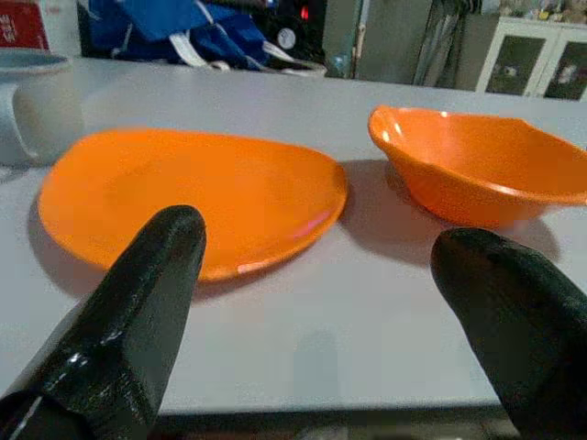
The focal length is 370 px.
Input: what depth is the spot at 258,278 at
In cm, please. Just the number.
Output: 19.3
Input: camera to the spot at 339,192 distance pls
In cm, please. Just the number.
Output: 27.7
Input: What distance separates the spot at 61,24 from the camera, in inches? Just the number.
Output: 27.9
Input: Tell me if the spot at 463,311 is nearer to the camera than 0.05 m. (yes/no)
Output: No.
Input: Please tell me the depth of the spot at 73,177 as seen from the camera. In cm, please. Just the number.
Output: 26.2
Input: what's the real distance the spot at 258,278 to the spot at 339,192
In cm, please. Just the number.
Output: 11.1
